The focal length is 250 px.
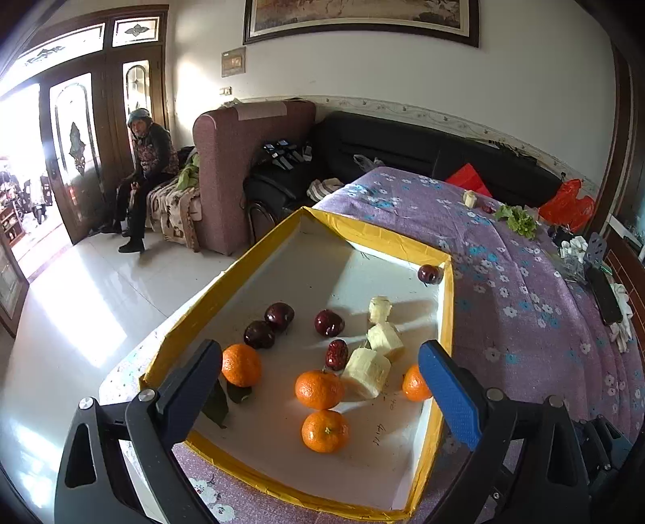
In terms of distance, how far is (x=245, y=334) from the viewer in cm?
21.1

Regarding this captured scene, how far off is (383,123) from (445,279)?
4.739ft

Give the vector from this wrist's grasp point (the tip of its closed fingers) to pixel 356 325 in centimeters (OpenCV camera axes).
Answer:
(3.7, 2.1, 12.3)

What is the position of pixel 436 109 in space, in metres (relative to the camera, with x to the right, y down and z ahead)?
(0.771, -1.080, 1.265)

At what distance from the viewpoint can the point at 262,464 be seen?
0.140 meters

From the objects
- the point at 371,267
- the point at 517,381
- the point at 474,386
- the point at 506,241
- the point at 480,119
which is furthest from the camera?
the point at 480,119

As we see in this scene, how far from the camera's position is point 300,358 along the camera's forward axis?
0.218 metres

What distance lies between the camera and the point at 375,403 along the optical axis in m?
0.189

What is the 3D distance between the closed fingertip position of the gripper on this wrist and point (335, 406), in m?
0.080

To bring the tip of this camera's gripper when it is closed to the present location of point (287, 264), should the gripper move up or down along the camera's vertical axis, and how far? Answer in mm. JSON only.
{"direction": "up", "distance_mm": 43}

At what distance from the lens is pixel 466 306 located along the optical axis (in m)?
0.287

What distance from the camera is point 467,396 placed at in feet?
0.208

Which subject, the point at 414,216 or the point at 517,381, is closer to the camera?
the point at 517,381

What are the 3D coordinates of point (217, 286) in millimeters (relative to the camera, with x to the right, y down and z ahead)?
(-101, 15, 227)

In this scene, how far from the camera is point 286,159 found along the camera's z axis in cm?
132.0

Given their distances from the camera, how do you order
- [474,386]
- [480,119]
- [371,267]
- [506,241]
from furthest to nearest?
[480,119] → [506,241] → [371,267] → [474,386]

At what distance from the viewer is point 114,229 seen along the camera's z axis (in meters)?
1.727

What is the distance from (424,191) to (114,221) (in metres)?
2.488

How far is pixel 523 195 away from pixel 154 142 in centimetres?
266.5

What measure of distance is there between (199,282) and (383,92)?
1738mm

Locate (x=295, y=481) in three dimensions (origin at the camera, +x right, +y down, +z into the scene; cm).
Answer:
(-1.9, 15.5, 13.3)

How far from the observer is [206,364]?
0.087 meters

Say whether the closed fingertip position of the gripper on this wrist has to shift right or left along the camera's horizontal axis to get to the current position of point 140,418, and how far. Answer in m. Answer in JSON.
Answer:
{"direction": "left", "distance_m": 0.054}

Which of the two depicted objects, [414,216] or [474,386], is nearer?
[474,386]

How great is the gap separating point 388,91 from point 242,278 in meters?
1.733

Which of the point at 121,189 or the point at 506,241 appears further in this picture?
the point at 121,189

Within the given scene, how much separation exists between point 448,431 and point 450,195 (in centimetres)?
59.7
